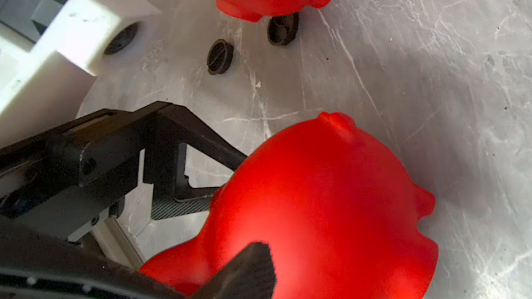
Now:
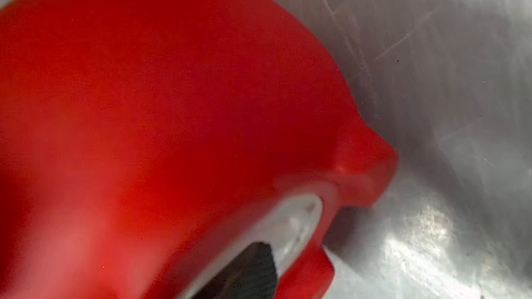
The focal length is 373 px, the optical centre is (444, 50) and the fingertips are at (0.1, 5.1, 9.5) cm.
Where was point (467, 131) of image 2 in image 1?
[454, 185]
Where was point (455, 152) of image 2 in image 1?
[448, 198]
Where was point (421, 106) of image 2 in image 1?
[428, 171]
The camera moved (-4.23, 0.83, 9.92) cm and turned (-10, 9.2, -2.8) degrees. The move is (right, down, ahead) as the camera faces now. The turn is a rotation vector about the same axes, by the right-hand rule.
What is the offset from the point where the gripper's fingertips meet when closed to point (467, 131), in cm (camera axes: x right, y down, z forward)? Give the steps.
Same point in image 1: (454, 185)
Lens distortion: small
Corrected for the turn = (454, 185) rotated by (10, -9.2, 2.8) degrees = (390, 115)
Shift in x = 390 - 467 = -77 px
Pixels from centre = 390 - 444 = -54 px
Depth = (focal length * move right - pixels from centre * move ahead) / shift = (373 * (-4.23) - (-54) * 9.92) / (-77) = (-1577.79 - (-535.68)) / (-77) = -1042.11 / (-77) = 13.5 cm
Right of the camera ~ 0.8 cm
Down from the camera ~ 2.7 cm
Offset = (right, down, depth) - fingertips = (0.8, 2.7, 13.5) - (0.1, 5.1, 9.5) = (0.7, -2.4, 4.0) cm
Between the fingers? no
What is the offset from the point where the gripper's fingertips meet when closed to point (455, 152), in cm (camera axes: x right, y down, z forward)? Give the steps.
Same point in image 1: (448, 198)
Lens distortion: small
Corrected for the turn = (448, 198) rotated by (10, -9.2, 2.8) degrees = (383, 127)
Shift in x = 383 - 455 = -72 px
Pixels from centre = 383 - 444 = -61 px
Depth = (focal length * move right - pixels from centre * move ahead) / shift = (373 * (-4.23) - (-61) * 9.92) / (-72) = (-1577.79 - (-605.12)) / (-72) = -972.67 / (-72) = 13.5 cm
Right of the camera ~ 0.4 cm
Down from the camera ~ 3.4 cm
Offset = (right, down, depth) - fingertips = (0.4, 3.4, 13.5) - (0.1, 5.1, 9.5) = (0.3, -1.7, 4.0) cm
Between the fingers? no
